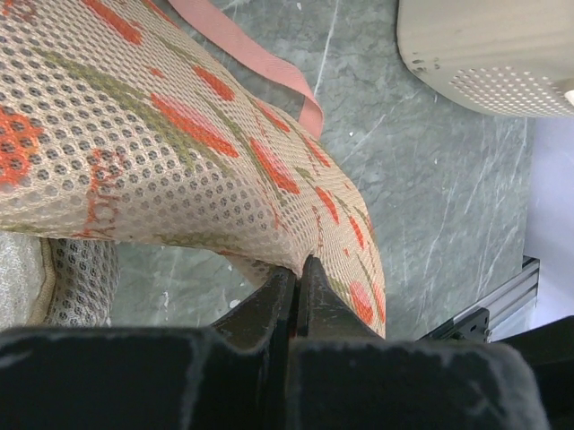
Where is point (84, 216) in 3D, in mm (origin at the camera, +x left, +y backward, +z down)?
(49, -98, 0)

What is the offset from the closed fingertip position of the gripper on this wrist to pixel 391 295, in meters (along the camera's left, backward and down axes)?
(-0.105, -0.257, 0.067)

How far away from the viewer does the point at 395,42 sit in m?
0.349

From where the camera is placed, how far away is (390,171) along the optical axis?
0.373 metres

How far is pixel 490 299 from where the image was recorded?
1.809 ft

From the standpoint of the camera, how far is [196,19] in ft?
0.802

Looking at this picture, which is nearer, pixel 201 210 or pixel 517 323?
pixel 201 210

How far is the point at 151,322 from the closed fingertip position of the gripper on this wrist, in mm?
155

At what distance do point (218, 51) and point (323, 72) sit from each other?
0.295 feet

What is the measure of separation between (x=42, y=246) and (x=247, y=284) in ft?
0.601

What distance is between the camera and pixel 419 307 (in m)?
0.443

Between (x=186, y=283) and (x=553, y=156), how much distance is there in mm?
606

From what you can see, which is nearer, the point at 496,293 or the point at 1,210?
the point at 1,210

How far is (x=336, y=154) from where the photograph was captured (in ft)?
1.083

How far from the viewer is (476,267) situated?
51.1 cm

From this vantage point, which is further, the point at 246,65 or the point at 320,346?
the point at 246,65

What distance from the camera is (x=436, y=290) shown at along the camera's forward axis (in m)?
0.458

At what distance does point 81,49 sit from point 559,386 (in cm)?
25.9

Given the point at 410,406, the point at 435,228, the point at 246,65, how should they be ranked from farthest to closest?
1. the point at 435,228
2. the point at 246,65
3. the point at 410,406

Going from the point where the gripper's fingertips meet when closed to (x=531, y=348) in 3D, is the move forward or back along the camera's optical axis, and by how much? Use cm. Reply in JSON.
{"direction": "forward", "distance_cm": 4.6}

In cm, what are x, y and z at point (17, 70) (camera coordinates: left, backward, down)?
(6.1, -9.2, -3.3)

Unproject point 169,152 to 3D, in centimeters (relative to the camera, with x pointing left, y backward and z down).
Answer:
(3.2, -10.8, -1.7)

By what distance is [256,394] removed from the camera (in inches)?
2.09

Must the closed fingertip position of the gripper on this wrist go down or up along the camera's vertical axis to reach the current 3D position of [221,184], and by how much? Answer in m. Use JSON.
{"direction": "up", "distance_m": 0.027}

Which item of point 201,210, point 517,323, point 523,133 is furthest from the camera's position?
point 517,323

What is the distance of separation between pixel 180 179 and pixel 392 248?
321 mm

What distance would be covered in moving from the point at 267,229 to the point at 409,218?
308mm
